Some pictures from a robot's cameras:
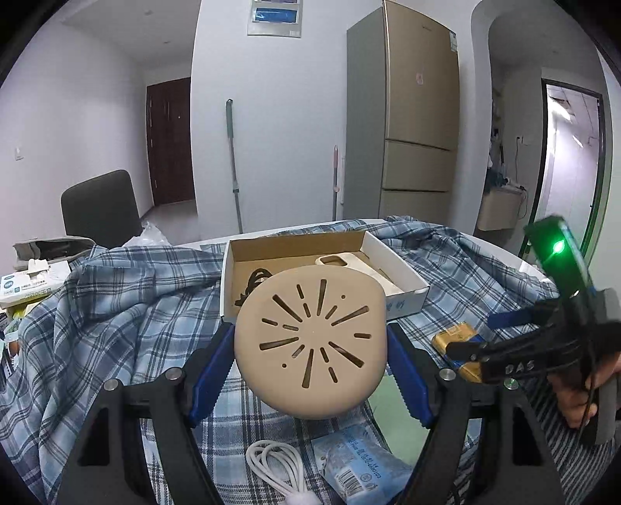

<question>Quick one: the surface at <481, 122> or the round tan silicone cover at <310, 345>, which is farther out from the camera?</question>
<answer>It would be the surface at <481, 122>.</answer>
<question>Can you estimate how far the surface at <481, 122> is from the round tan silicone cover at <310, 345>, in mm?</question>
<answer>Close to 1827mm.</answer>
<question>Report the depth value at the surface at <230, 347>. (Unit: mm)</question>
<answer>Estimated at 102mm.</answer>
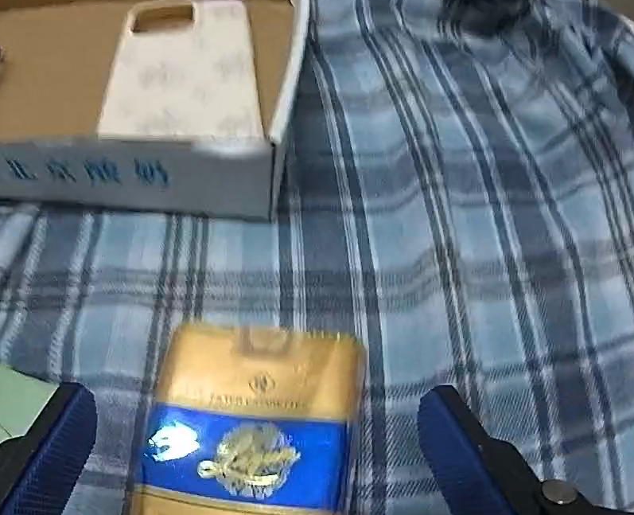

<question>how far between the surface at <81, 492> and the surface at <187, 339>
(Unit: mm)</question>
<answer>The distance is about 58mm.</answer>
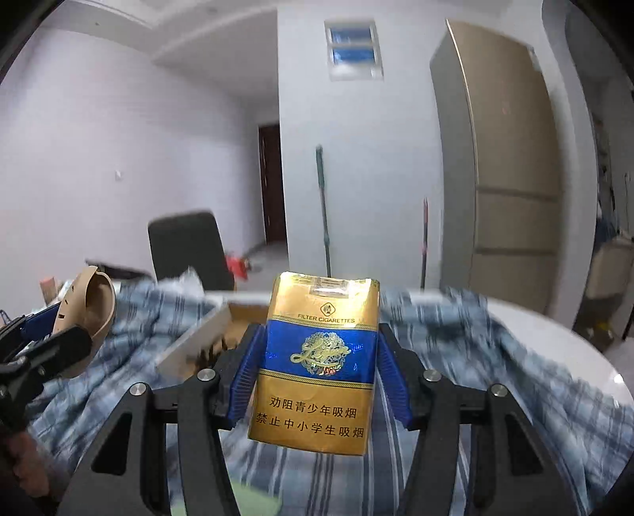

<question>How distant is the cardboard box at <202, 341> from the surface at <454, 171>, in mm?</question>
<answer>I get 1249mm.</answer>
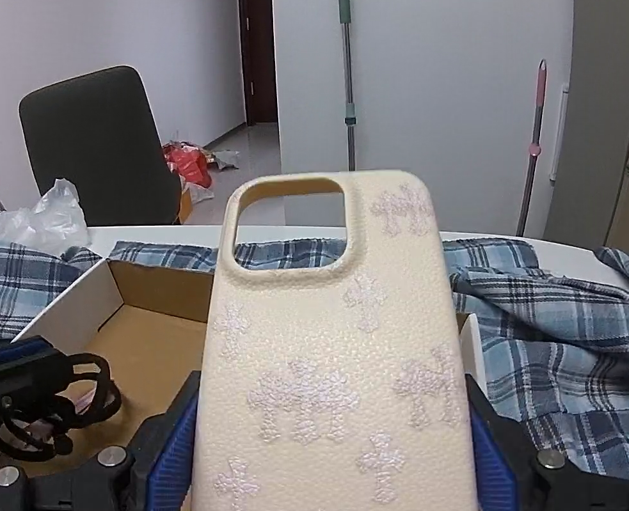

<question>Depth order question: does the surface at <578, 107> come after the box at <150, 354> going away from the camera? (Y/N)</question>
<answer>Y</answer>
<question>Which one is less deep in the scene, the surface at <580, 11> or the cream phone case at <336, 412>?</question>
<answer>The cream phone case at <336, 412> is in front.</answer>
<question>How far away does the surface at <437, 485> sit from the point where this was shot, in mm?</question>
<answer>About 77mm from the camera.</answer>
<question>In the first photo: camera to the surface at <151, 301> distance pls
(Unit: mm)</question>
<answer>Around 255mm.</answer>
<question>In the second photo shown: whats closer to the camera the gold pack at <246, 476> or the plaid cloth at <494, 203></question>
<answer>It's the gold pack.</answer>
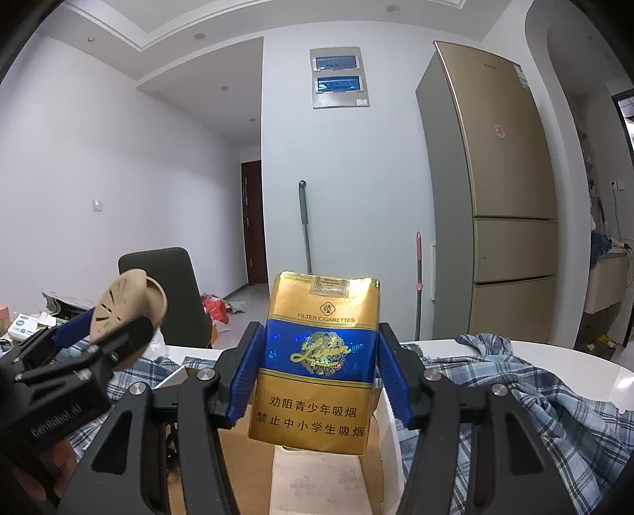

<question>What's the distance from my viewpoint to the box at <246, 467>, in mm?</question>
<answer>The depth is 151mm.</answer>
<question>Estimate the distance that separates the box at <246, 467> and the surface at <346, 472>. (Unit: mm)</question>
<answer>Just about 87mm.</answer>
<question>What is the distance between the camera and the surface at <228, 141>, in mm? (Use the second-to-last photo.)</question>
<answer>The surface at <228, 141> sits about 3505mm away.</answer>
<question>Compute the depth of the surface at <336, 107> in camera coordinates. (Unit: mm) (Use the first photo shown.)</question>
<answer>Its depth is about 1256mm.</answer>
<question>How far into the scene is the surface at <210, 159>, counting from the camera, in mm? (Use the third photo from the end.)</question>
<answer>Somewhere near 2560mm.</answer>
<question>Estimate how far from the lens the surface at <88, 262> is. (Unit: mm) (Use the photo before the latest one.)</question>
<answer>It's 288mm away.</answer>
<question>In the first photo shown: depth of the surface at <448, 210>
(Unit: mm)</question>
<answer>Depth: 1268mm.</answer>
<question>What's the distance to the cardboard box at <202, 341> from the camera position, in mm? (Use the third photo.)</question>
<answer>Roughly 315mm from the viewpoint.</answer>
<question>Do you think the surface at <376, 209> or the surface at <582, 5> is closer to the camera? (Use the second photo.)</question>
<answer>The surface at <376, 209> sits closer.</answer>
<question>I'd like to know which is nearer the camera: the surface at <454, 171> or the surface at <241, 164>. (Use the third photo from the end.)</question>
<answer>Going with the surface at <454, 171>.</answer>
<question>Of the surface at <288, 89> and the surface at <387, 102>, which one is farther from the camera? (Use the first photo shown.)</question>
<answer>The surface at <288, 89>, it's more distant.</answer>
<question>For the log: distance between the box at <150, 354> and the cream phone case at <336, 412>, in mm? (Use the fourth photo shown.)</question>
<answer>I'd say 171mm.</answer>
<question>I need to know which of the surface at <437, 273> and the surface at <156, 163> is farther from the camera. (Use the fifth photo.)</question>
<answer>The surface at <156, 163> sits farther back.</answer>
